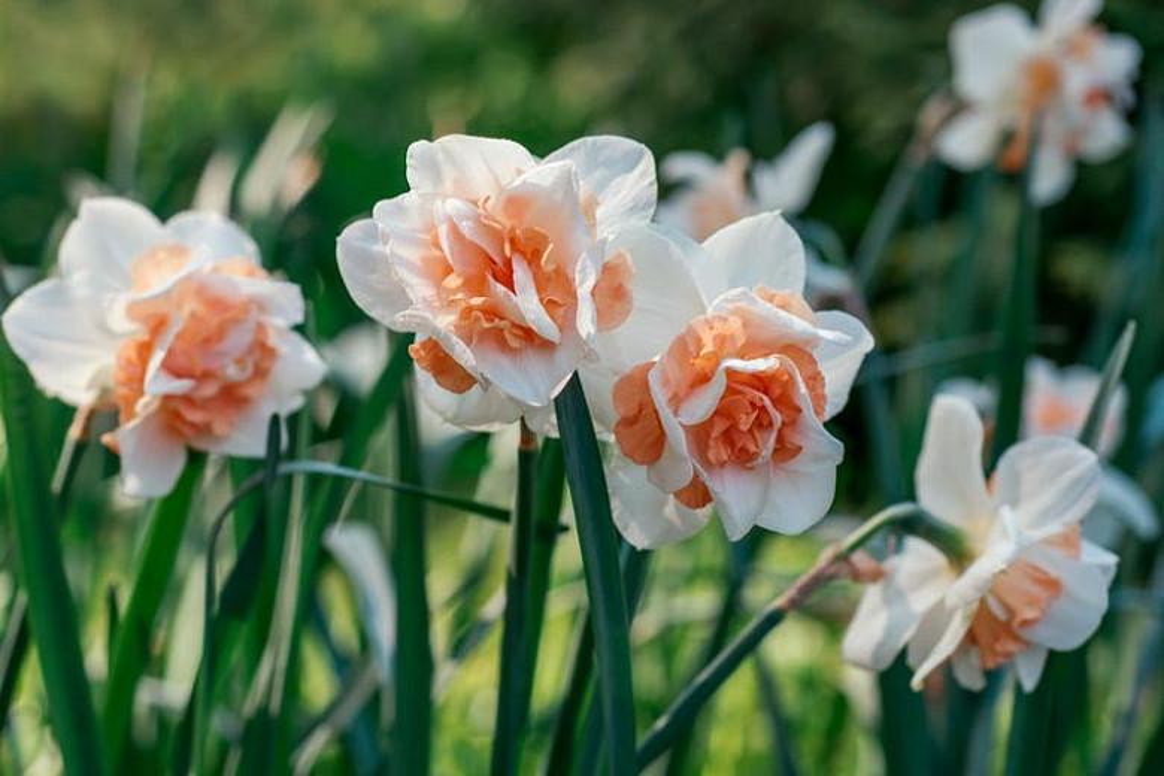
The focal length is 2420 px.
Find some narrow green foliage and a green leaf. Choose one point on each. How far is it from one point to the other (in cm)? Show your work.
Narrow green foliage: pixel (600, 575), depth ≈ 59.5 cm
Green leaf: pixel (144, 609), depth ≈ 75.4 cm
Gap in the image plane ≈ 14.3 cm
Depth gap = 75.4 - 59.5 = 15.9 cm
Distance = √(gap in the image plane² + depth gap²) = √(14.3² + 15.9²) = 21.4 cm
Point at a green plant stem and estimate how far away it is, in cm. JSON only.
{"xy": [411, 605], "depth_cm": 71.5}
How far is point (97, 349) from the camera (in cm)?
75.0
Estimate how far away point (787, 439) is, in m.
0.590
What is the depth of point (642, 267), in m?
0.604
